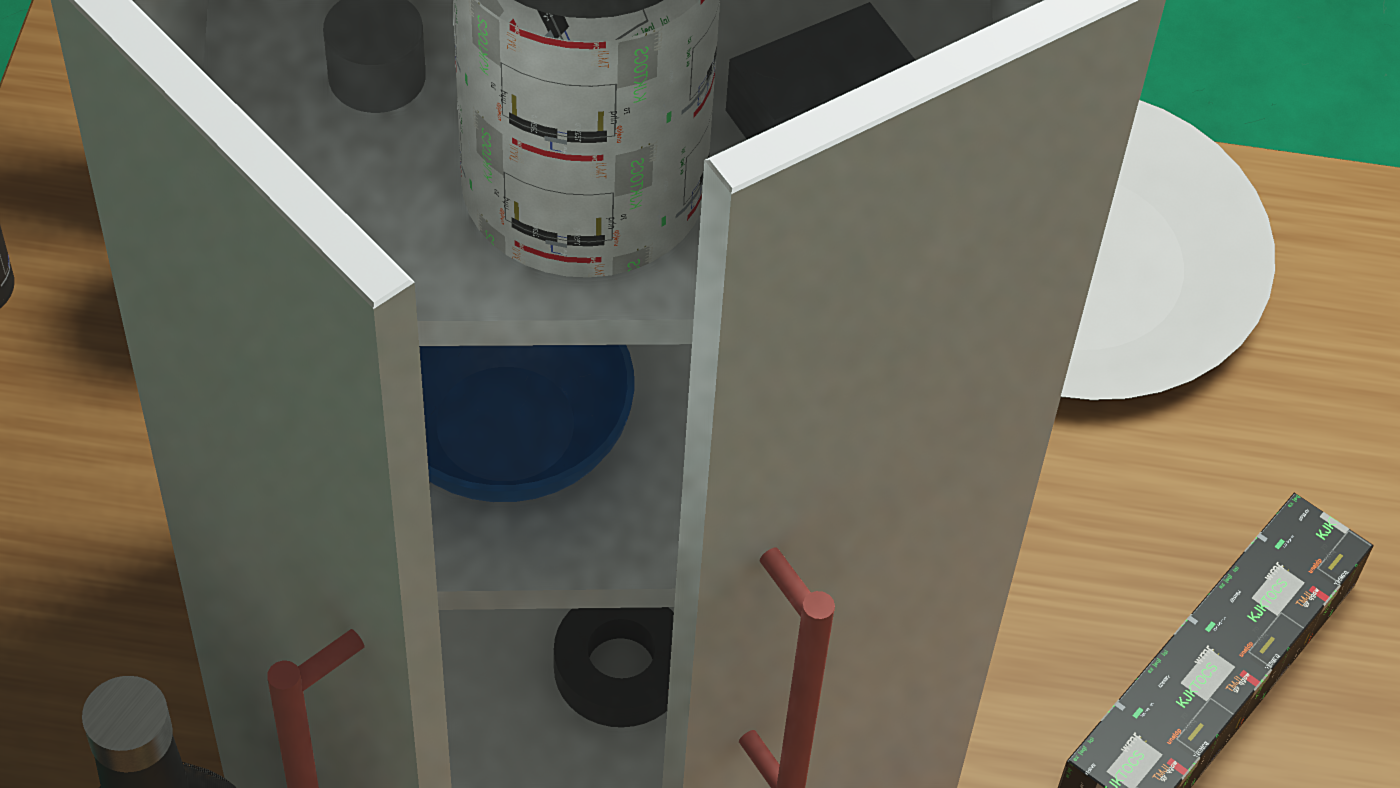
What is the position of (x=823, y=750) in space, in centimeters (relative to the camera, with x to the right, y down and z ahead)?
(5.1, 14.6, 114.3)

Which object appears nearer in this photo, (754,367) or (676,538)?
(754,367)

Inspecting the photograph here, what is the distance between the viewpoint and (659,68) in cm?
90.4

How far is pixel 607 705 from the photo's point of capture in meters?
1.30

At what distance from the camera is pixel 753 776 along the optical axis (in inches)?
44.13

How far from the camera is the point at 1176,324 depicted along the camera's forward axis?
1474 mm

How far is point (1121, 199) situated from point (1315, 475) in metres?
0.19

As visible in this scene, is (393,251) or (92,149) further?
(393,251)

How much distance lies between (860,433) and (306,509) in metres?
0.19

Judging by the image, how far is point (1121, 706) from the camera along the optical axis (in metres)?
1.30

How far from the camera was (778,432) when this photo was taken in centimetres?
90.5

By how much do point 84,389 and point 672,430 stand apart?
391mm

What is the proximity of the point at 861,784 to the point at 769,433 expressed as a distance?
1.113 ft

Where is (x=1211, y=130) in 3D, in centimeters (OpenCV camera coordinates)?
(43.3, -22.3, 235.7)

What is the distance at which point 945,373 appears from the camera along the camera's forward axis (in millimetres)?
942

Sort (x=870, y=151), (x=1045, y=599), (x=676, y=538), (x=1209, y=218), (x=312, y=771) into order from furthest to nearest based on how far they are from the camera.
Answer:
(x=1209, y=218) → (x=1045, y=599) → (x=676, y=538) → (x=312, y=771) → (x=870, y=151)

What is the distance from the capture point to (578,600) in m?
1.15
